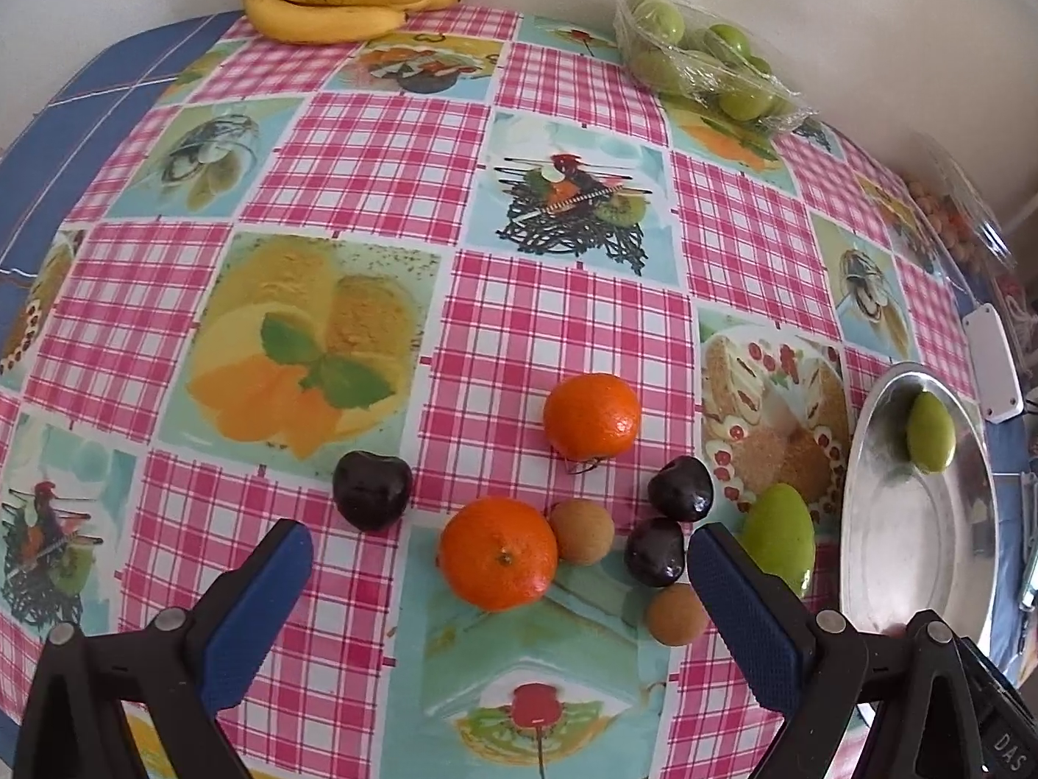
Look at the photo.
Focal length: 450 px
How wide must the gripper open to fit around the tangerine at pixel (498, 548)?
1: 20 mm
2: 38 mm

2: 38 mm

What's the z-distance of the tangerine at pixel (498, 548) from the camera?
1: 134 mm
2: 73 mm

1: 134 mm

